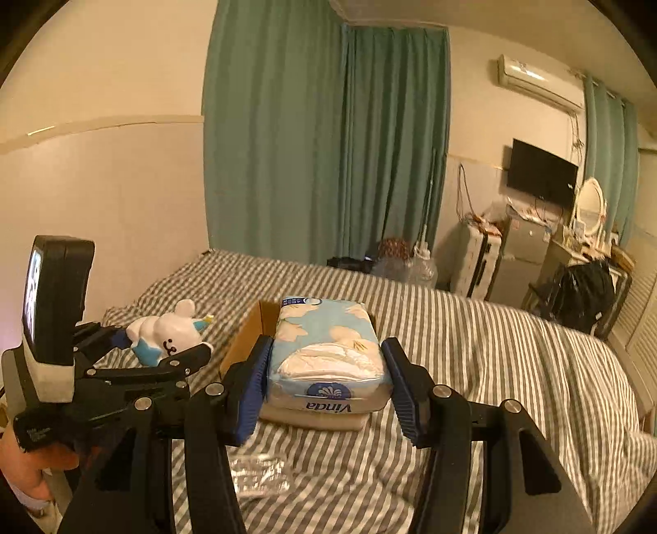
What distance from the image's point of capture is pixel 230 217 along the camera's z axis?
1037 millimetres

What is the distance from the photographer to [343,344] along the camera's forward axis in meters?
0.11

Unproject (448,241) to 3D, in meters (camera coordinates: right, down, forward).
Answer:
(1.074, -0.312, 2.088)

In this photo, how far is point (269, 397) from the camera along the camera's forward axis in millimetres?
92

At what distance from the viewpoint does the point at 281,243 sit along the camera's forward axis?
4.840ft

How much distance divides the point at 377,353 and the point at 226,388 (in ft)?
0.21

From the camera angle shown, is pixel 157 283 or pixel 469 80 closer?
pixel 157 283

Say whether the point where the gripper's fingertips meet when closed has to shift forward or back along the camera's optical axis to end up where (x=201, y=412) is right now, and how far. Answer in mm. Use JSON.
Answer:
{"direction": "back", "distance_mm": 70}

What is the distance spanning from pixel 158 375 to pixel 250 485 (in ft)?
0.78

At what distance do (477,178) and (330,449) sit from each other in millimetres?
2213

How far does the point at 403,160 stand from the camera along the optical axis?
6.667 ft

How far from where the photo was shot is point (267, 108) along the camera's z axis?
1.03m

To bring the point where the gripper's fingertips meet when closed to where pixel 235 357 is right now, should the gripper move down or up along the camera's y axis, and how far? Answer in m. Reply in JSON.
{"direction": "down", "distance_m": 0.089}

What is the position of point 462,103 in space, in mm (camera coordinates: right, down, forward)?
(1146, -1476, 1571)

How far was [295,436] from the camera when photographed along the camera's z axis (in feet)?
1.11

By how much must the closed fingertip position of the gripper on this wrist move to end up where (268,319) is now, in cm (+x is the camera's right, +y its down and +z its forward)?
(-11.6, 4.8, 34.4)

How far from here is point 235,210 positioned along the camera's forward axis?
105.3 centimetres

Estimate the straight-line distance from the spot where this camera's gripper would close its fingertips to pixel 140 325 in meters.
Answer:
0.16

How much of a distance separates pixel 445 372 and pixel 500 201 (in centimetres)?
196.6

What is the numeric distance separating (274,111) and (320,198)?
2.803 ft

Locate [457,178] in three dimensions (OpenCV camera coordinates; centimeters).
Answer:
(109.9, -83.1, 185.6)

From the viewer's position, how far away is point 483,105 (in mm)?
1489

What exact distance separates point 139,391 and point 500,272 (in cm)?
207.8

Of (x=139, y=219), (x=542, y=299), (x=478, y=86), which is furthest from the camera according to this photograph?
(x=478, y=86)

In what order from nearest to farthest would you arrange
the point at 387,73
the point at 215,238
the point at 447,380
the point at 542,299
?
the point at 447,380 < the point at 215,238 < the point at 542,299 < the point at 387,73

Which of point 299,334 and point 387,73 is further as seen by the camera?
point 387,73
